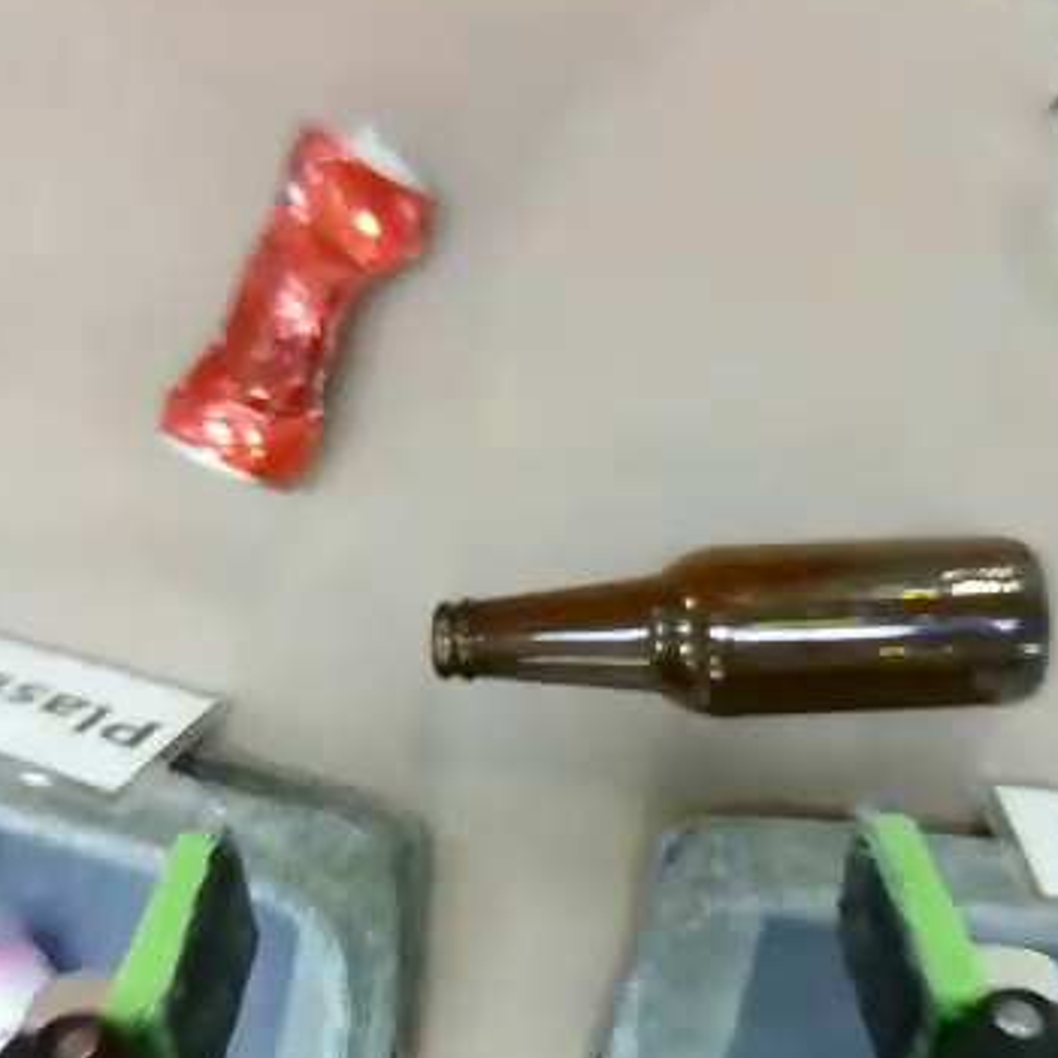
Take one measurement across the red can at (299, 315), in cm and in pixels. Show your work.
Physical size ~ 12.2 cm
Edges: (222, 470), (385, 145)
Size in the image = sqrt((385 - 222)**2 + (470 - 145)**2) = 364 px
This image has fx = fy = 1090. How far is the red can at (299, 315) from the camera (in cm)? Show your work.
Depth = focal length * physical size / size in the image = 1090 * 12.2 / 364 = 36.5 cm
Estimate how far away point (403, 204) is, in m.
0.357
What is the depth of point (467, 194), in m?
0.385
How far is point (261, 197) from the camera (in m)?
0.395
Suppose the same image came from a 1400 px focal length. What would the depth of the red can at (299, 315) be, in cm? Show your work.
Depth = focal length * physical size / size in the image = 1400 * 12.2 / 364 = 46.9 cm
